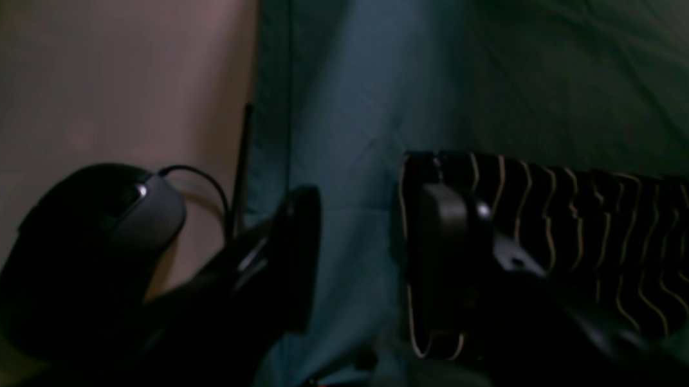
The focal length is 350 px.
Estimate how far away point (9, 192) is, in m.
0.181
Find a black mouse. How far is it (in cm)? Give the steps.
Pixel: (101, 227)
Opposite edges: (31, 356), (132, 166)
Size in the image = √((132 - 31)² + (356 - 166)²) = 215 px
Physical size ≈ 10.3 cm
Distance = focal length × physical size / size in the image = 350 × 10.3 / 215 = 16.8 cm
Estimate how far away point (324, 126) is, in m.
0.249
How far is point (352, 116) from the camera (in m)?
0.259
